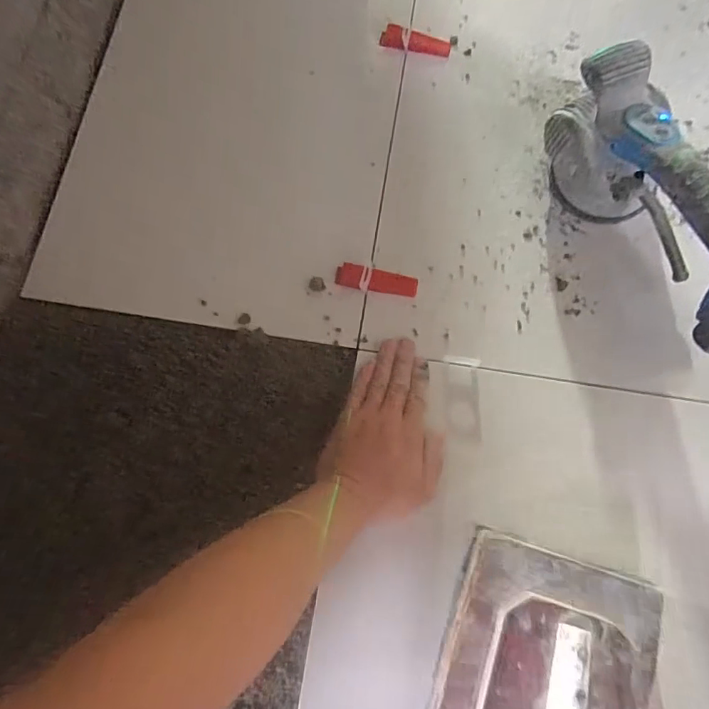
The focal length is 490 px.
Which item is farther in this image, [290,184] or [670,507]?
[290,184]

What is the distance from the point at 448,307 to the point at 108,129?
44.9cm

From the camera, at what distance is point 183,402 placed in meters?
0.49

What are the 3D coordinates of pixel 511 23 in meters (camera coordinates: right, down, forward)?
(0.196, -0.413, 0.608)

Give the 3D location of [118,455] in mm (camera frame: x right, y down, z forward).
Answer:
(-227, 97, 469)

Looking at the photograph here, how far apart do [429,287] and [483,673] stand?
0.35m

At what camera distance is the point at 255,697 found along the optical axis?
42.2 centimetres

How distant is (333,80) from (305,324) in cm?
32.4

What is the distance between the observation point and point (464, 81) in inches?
22.90

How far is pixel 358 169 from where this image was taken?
567 millimetres

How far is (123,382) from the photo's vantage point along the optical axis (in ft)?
1.61

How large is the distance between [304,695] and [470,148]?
57.6 cm

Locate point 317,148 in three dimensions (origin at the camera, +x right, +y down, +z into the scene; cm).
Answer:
(-4.4, -24.6, 58.0)

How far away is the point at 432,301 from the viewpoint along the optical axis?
1.674 feet

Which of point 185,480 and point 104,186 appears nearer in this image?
point 185,480

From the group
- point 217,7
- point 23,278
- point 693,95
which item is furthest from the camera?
point 217,7

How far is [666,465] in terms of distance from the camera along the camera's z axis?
46.5cm

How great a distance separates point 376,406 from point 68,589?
30.3 cm

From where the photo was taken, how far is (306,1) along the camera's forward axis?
63.6 centimetres

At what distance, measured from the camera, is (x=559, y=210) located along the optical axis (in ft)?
1.76

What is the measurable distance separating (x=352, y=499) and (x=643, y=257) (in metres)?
0.39

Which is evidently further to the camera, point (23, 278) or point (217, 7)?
point (217, 7)

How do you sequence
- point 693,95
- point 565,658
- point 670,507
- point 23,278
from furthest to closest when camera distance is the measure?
point 693,95, point 23,278, point 670,507, point 565,658
